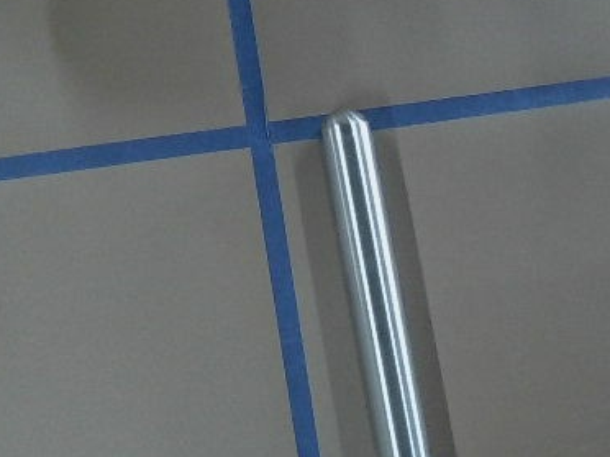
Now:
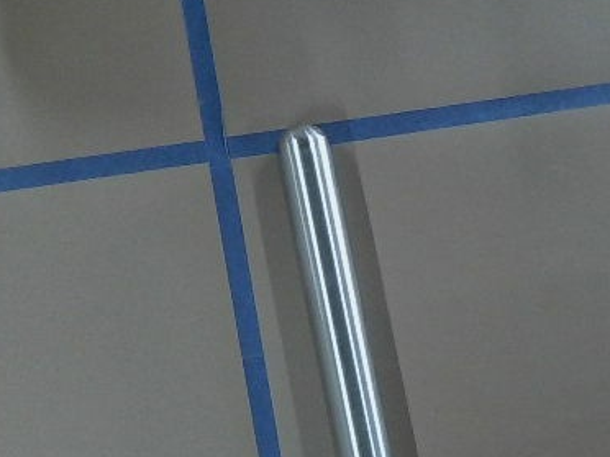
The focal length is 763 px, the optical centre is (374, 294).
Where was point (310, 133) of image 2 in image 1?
[353, 119]
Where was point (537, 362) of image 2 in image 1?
[575, 353]
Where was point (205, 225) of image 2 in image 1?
[246, 210]
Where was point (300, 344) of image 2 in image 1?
[338, 330]
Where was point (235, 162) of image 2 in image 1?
[276, 147]
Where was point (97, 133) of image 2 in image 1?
[141, 117]
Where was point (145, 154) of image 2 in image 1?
[187, 139]
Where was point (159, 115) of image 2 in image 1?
[202, 100]
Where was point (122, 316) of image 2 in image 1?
[163, 300]
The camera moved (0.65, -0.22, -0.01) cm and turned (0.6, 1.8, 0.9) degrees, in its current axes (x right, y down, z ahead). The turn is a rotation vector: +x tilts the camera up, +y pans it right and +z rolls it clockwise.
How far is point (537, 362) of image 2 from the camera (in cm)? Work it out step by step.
Same point in image 1: (575, 353)
Lens distortion: small
Corrected for the turn = (575, 353) rotated by (-0.6, -1.8, -0.9) degrees = (551, 358)
Shift in x = 551 − 537 = 14 px
Pixels from centre = 551 − 374 = 177 px
Depth = (focal length × move right − pixels from centre × move ahead) / shift = (763 × 0.65 − 177 × (-0.01)) / 14 = (495.95 − (-1.77)) / 14 = 497.72 / 14 = 35.6 cm
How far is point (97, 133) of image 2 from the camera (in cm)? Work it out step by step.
Same point in image 1: (141, 117)
Lens distortion: small
Corrected for the turn = (141, 117) rotated by (-0.6, -1.8, -0.9) degrees = (112, 128)
Shift in x = 112 − 97 = 15 px
Pixels from centre = 112 − 374 = -262 px
Depth = (focal length × move right − pixels from centre × move ahead) / shift = (763 × 0.65 − (-262) × (-0.01)) / 15 = (495.95 − 2.62) / 15 = 493.33 / 15 = 32.9 cm
